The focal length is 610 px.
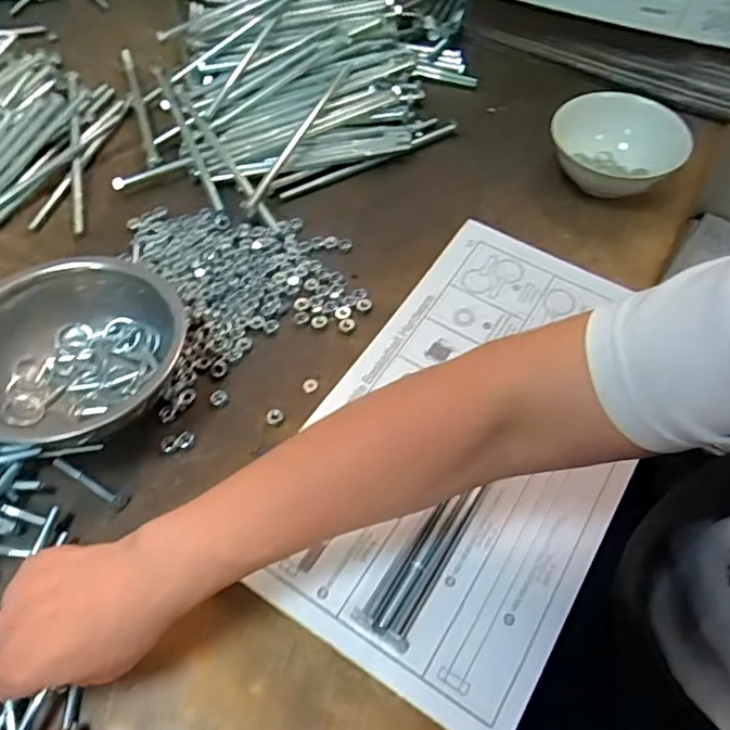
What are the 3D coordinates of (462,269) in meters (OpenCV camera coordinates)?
(0.090, -0.088, 0.559)

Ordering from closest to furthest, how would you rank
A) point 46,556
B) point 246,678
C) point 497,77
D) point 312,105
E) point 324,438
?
point 324,438
point 46,556
point 246,678
point 312,105
point 497,77

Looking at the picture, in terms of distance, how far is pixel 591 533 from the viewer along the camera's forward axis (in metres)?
0.418

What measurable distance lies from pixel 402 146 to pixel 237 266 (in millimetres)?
249

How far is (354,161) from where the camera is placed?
67.2 cm

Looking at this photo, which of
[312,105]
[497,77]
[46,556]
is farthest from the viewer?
[497,77]

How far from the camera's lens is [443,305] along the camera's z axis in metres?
0.537

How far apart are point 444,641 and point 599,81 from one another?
70.6 centimetres

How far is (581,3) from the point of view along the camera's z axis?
73.3cm

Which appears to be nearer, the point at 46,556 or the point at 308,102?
the point at 46,556

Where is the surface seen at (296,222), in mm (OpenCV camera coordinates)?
(-70, -146, 624)

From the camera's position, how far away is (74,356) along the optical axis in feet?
1.716

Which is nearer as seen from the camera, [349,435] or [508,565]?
[349,435]

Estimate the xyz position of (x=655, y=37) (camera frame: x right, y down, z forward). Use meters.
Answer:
(0.341, -0.384, 0.713)

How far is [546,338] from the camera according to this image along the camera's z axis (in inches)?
12.31

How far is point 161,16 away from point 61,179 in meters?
0.362

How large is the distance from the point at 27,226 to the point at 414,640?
1.819 feet

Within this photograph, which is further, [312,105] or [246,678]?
[312,105]

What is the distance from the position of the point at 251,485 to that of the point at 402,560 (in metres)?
0.147

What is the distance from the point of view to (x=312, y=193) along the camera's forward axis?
0.653m

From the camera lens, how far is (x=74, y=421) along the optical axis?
480 millimetres

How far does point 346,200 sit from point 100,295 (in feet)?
0.879

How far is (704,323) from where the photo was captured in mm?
257
